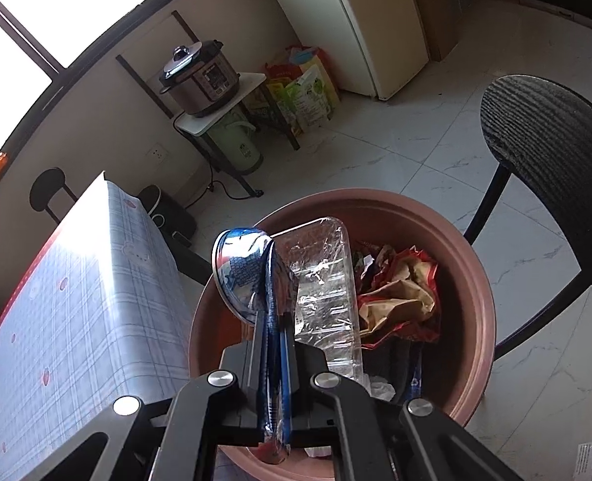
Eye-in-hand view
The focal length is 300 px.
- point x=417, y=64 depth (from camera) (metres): 1.3
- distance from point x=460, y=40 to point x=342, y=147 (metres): 1.2
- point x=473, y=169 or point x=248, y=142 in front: point x=473, y=169
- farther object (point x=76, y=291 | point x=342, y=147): point x=342, y=147
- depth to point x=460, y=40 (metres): 1.4
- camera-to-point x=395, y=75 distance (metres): 1.3
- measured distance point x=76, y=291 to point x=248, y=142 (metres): 1.2
